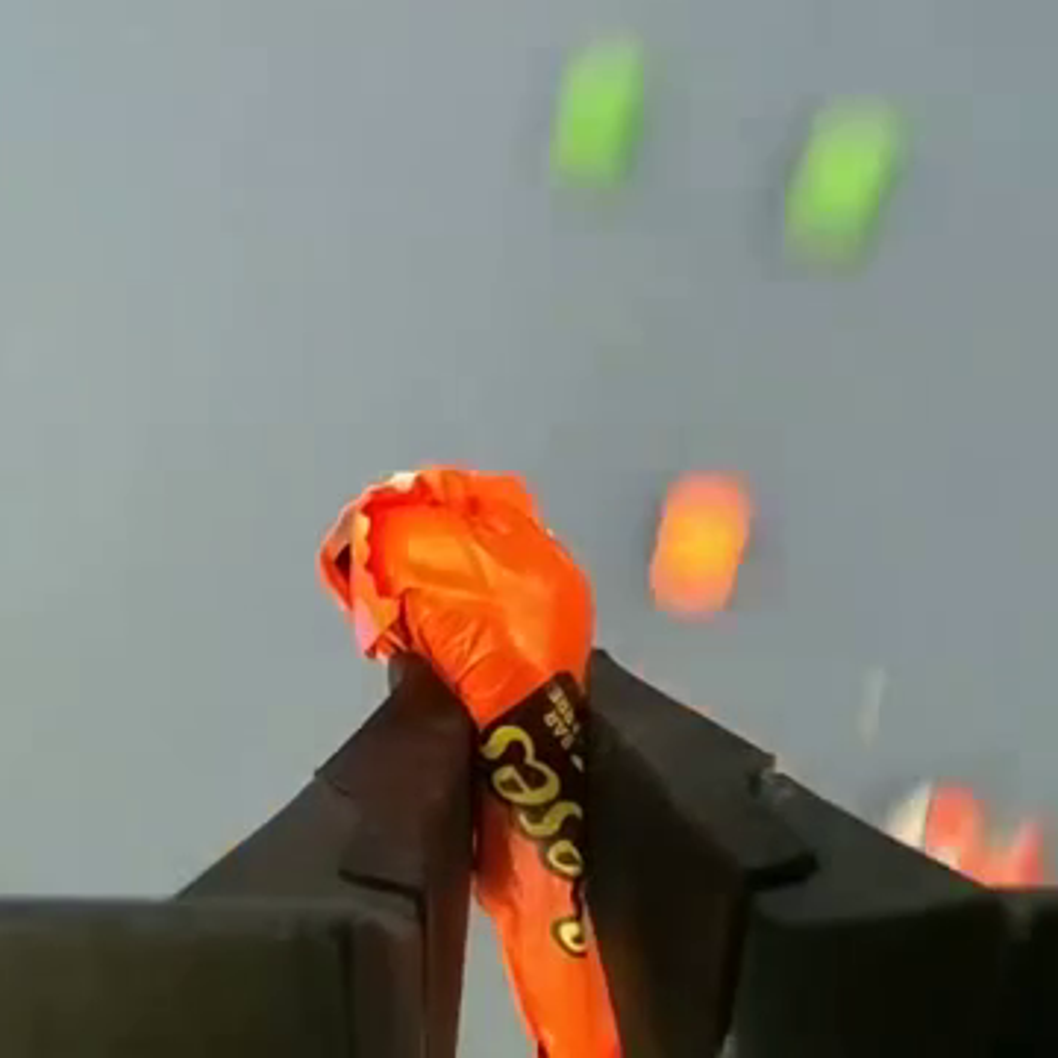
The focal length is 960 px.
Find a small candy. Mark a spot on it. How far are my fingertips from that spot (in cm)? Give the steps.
Where the fingertips would meet: pixel (503, 705), depth ~ 11.0 cm
Small candy: pixel (601, 98), depth ~ 14.3 cm
Forward = object depth - fingertip depth = 14.3 - 11.0 = 3.3 cm
Right of the fingertips ~ 1.8 cm
Down from the fingertips ~ -8.5 cm
Distance = sqrt(forward**2 + right**2 + down**2) = sqrt(3.3**2 + 1.8**2 + (-8.5)**2) = 9.3 cm
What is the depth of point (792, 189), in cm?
14.3
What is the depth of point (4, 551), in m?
0.178
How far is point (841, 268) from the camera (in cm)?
14.5
